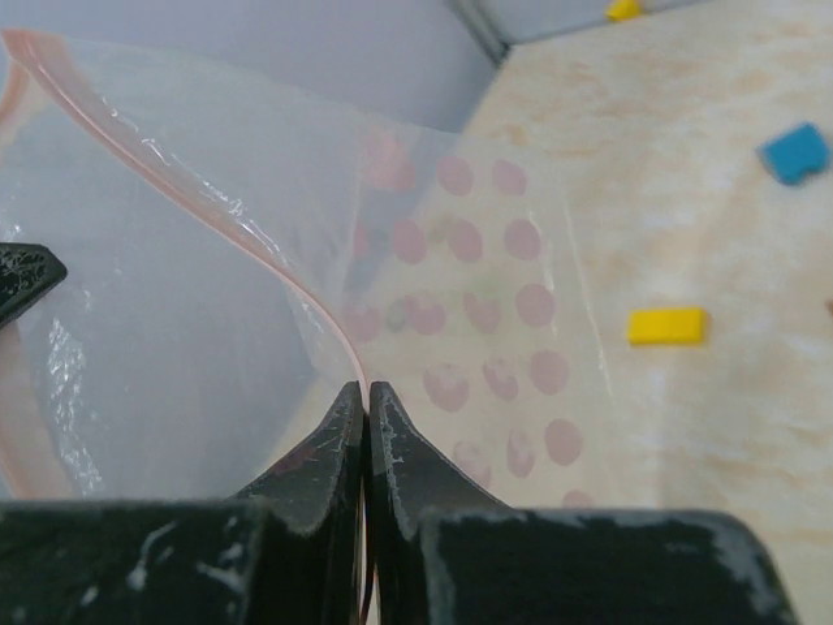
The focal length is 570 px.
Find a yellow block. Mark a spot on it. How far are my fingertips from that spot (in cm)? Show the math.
Where the fingertips would meet: pixel (369, 394), depth ≈ 14.9 cm
Yellow block: pixel (661, 326), depth ≈ 39.8 cm
Forward = object depth - fingertip depth = 39.8 - 14.9 = 24.9 cm
Right of the fingertips ≈ 20.1 cm
Down from the fingertips ≈ -1.3 cm
Straight-line distance = sqrt(forward^2 + right^2 + down^2) = sqrt(24.9^2 + 20.1^2 + (-1.3)^2) = 32.0 cm
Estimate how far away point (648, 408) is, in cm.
38.6
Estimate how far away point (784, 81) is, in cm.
44.6
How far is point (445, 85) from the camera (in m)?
0.77
